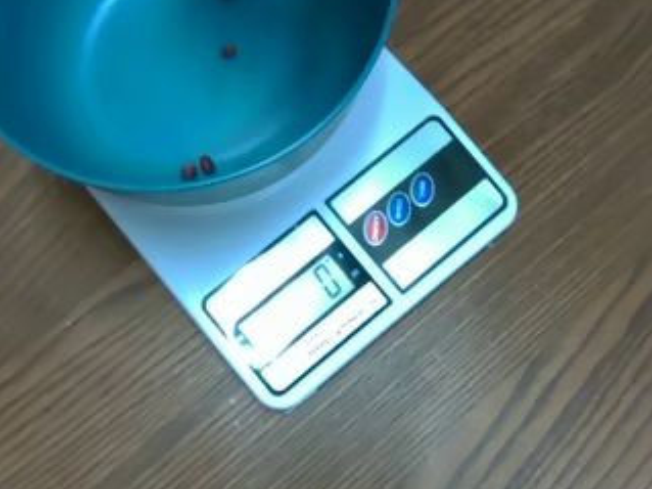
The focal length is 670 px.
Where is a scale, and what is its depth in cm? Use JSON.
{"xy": [295, 267], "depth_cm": 30.1}
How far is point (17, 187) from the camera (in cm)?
33.0
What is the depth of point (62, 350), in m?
0.314
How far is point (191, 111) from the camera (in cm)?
29.9
